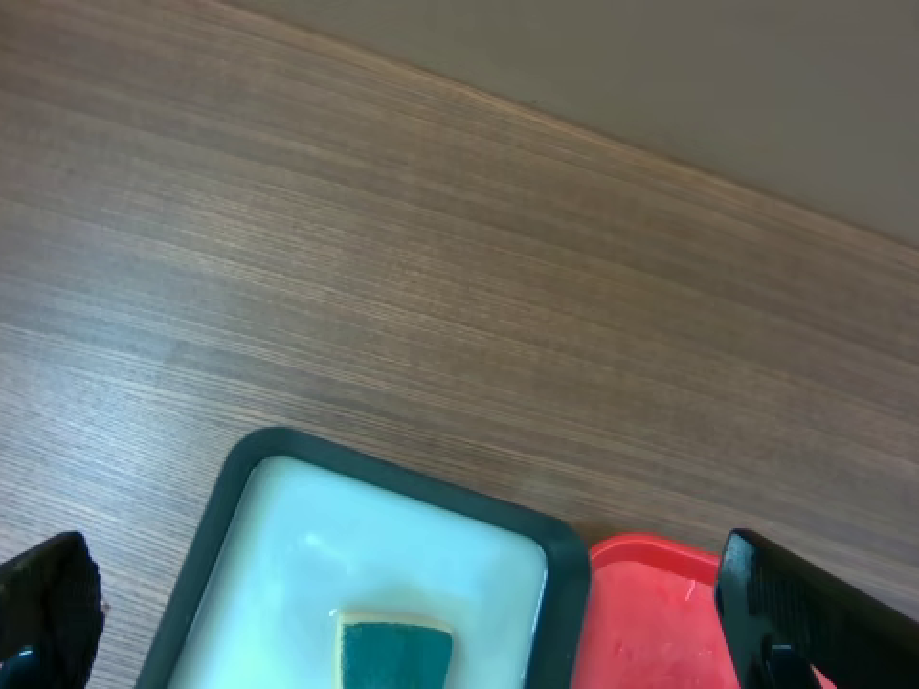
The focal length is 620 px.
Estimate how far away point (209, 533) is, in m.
0.320
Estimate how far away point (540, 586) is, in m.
0.333
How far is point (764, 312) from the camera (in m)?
0.415
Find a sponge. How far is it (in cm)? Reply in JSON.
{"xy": [393, 649], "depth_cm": 28.8}
